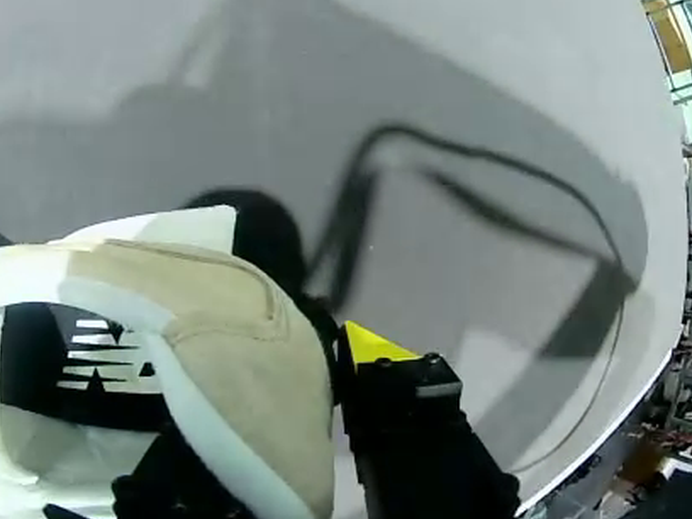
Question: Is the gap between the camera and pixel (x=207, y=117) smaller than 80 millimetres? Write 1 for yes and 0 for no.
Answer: 0

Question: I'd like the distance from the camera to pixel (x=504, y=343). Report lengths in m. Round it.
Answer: I'd say 0.25 metres.

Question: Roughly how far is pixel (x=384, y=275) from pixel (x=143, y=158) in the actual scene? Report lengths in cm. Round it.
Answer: 15 centimetres or so.

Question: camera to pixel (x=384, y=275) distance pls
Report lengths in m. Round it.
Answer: Roughly 0.21 metres.

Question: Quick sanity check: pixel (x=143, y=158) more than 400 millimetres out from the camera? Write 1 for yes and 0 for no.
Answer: 0

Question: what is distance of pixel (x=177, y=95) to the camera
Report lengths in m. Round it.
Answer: The depth is 0.16 metres.

